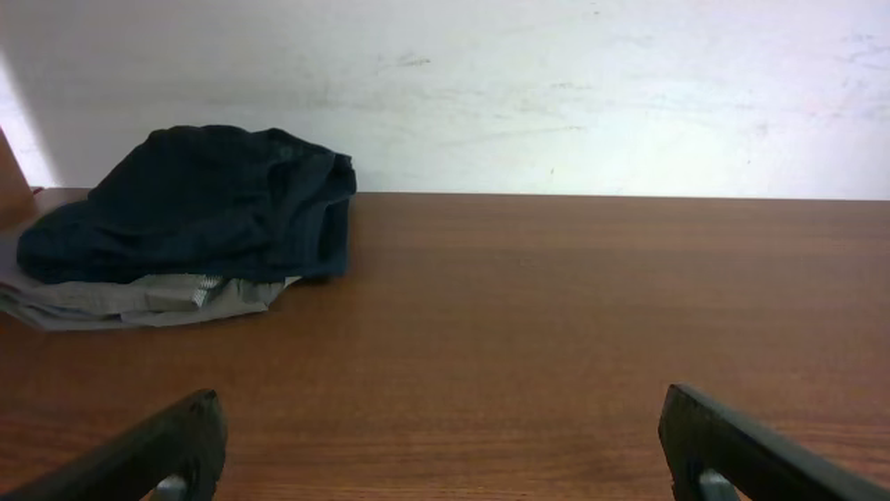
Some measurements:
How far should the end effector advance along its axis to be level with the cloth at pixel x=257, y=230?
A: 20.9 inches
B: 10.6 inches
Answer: B
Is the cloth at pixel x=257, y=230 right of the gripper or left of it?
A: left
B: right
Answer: A
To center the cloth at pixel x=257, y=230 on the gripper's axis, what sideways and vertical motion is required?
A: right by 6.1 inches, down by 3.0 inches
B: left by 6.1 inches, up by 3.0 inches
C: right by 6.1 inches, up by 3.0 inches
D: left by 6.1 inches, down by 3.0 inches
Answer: D
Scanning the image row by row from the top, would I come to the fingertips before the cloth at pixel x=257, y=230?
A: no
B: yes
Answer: A
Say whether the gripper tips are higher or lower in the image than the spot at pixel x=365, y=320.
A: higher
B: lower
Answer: B
